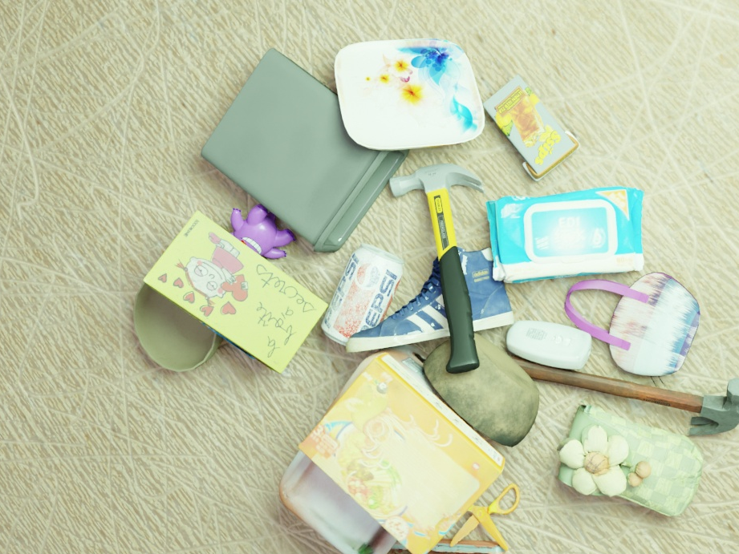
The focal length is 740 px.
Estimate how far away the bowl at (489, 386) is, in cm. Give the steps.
Edge pixels: (437, 346), (528, 432)
Real span across the view ≈ 16.2 cm
Apparent span = sqrt((528 - 437)^2 + (432 - 346)^2) = 125 px
Depth = focal length * real span / apparent span = 740 * 16.2 / 125 = 95.9 cm
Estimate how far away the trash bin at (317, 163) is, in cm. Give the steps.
Edge pixels: (234, 99), (369, 208)
Real span across the view ≈ 24.3 cm
Apparent span = sqrt((369 - 234)^2 + (208 - 99)^2) = 174 px
Depth = focal length * real span / apparent span = 740 * 24.3 / 174 = 103.3 cm
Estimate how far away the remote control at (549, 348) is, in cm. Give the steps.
Edge pixels: (506, 334), (590, 352)
Real span across the view ≈ 11.6 cm
Apparent span = sqrt((590 - 506)^2 + (352 - 334)^2) = 86 px
Depth = focal length * real span / apparent span = 740 * 11.6 / 86 = 99.8 cm
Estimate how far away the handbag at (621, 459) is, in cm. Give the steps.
Edge pixels: (561, 444), (697, 489)
Real span across the view ≈ 18.6 cm
Apparent span = sqrt((697 - 561)^2 + (489 - 444)^2) = 143 px
Depth = focal length * real span / apparent span = 740 * 18.6 / 143 = 96.3 cm
